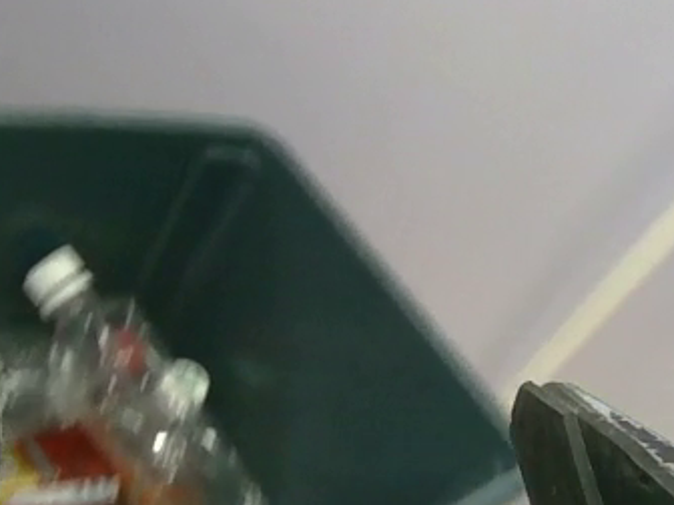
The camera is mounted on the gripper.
Q1. In this photo, does the surface at (x=456, y=477) lie less than 19 centimeters from the point the shot was taken from?
A1. no

Q2. Note to self: check how much farther the surface at (x=576, y=157) is from the camera than the surface at (x=157, y=311). [cm]
A2. ~12.6 centimeters

Q3. From where this photo was taken, how far away is the surface at (x=394, y=11)? [cm]
A3. ~63.4 centimeters

